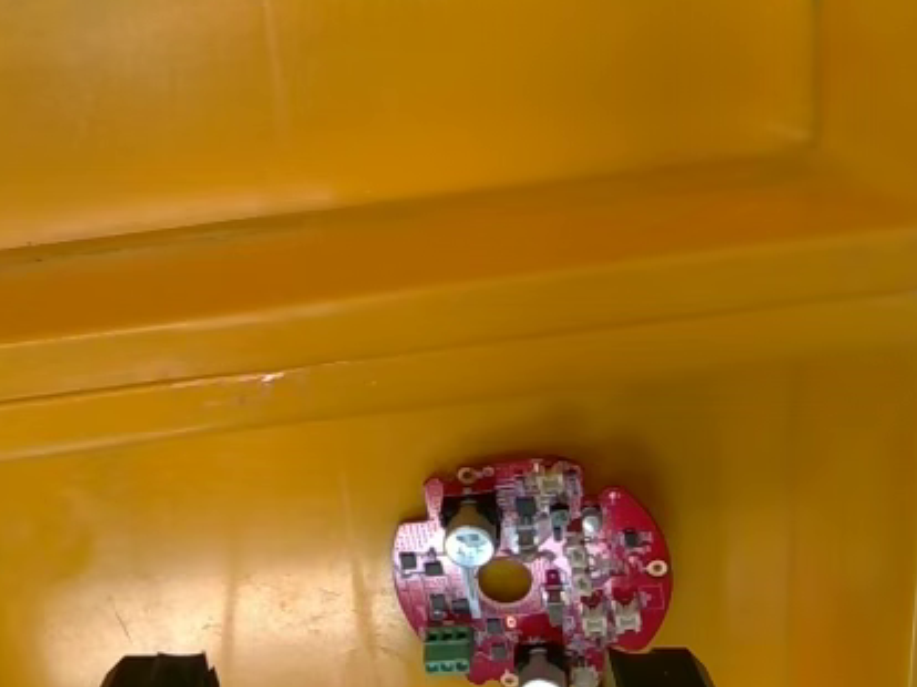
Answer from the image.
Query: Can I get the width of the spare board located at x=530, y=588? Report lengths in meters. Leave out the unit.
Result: 0.092
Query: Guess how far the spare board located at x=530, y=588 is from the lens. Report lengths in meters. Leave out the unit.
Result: 0.290
